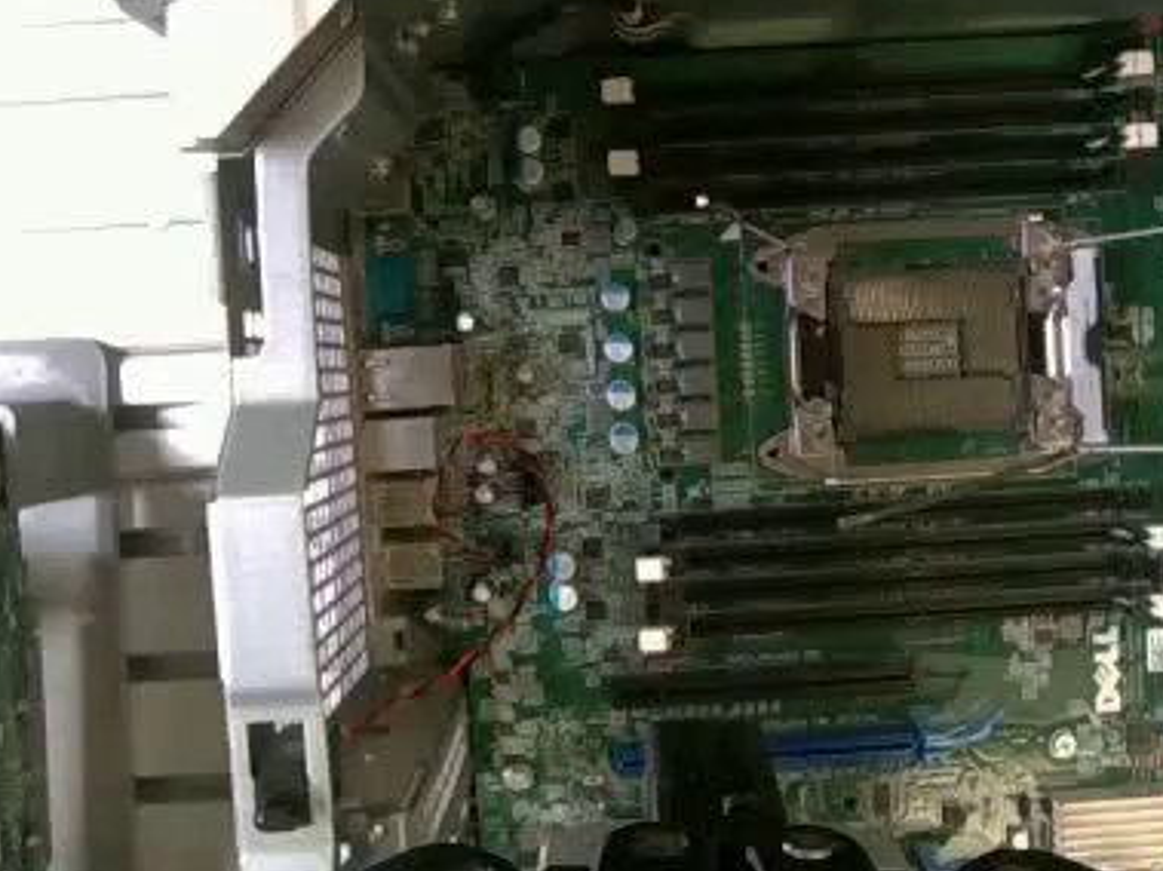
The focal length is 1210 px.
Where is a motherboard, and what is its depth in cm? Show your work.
Pixel: (826, 391)
Edge pixels: (867, 48), (886, 839)
Apparent span = sqrt((886 - 867)^2 + (839 - 48)^2) = 791 px
Physical span ≈ 23.8 cm
Depth = focal length * physical span / apparent span = 1210 * 23.8 / 791 = 36.4 cm
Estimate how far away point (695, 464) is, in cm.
36.2
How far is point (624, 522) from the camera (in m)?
0.361
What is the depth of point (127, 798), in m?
0.382
